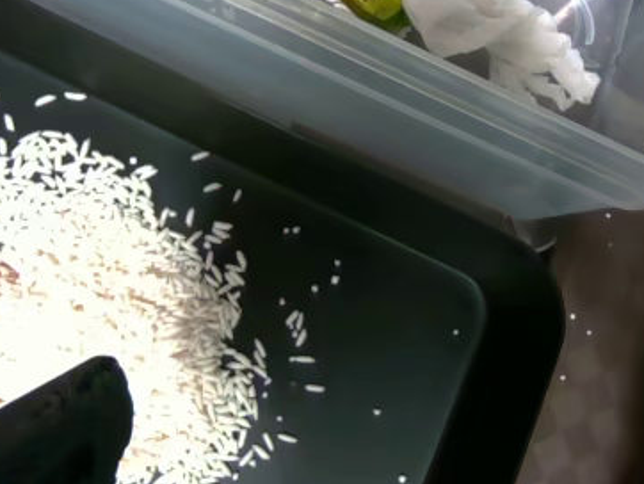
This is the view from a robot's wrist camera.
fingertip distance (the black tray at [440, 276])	12.2 cm
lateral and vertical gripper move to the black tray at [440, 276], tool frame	right 1.9 cm; down 5.5 cm
